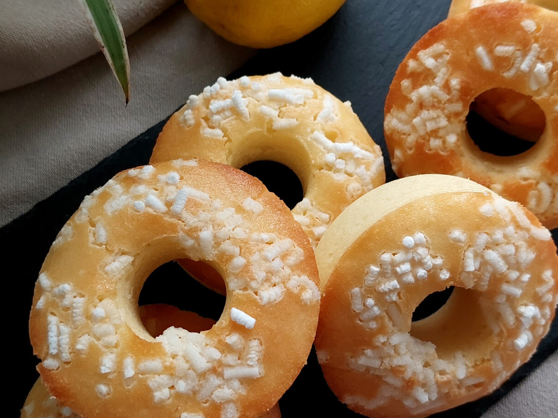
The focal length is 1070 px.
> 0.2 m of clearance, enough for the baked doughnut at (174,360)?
Yes.
